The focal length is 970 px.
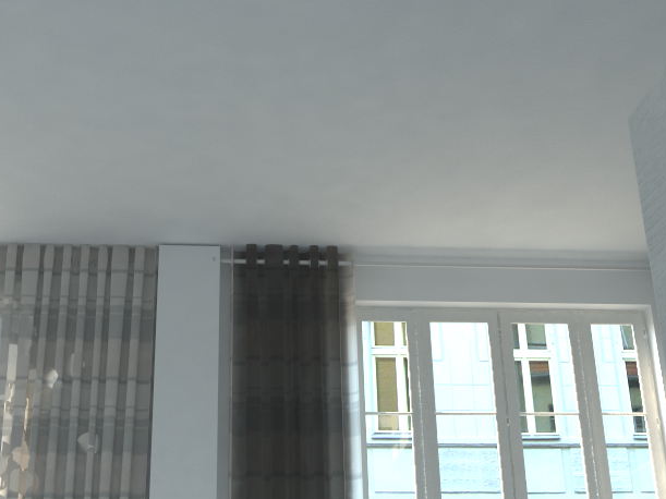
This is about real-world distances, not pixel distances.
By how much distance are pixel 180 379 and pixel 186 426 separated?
11.2 inches

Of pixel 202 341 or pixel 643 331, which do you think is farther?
pixel 643 331

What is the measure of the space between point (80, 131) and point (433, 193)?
195cm

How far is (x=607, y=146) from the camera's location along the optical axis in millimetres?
5063

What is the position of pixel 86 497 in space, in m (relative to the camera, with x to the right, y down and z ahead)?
(-1.37, 1.38, 5.29)

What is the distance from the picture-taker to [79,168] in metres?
5.11

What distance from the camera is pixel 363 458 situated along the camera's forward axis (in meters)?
5.77

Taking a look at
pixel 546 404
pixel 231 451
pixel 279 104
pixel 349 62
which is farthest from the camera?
pixel 546 404

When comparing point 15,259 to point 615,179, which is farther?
point 15,259

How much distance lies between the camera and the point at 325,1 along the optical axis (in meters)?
3.95

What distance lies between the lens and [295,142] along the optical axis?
16.2 ft

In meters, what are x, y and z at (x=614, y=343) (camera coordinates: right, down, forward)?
(1.83, 0.61, 6.28)

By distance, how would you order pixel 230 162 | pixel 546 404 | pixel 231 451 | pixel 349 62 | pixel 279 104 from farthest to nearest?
pixel 546 404 > pixel 231 451 > pixel 230 162 > pixel 279 104 > pixel 349 62

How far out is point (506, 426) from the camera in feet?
19.5

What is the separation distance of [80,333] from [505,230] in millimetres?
2641

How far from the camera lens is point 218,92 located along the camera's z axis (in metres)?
4.51

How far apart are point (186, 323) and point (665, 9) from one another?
10.4ft

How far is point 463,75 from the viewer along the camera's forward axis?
4448mm

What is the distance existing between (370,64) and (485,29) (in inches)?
20.8

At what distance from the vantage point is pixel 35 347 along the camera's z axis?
569cm

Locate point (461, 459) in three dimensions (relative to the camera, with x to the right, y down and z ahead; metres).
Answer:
(0.79, 1.28, 5.84)

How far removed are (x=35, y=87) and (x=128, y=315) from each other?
1.82m

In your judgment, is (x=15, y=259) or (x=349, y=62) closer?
(x=349, y=62)
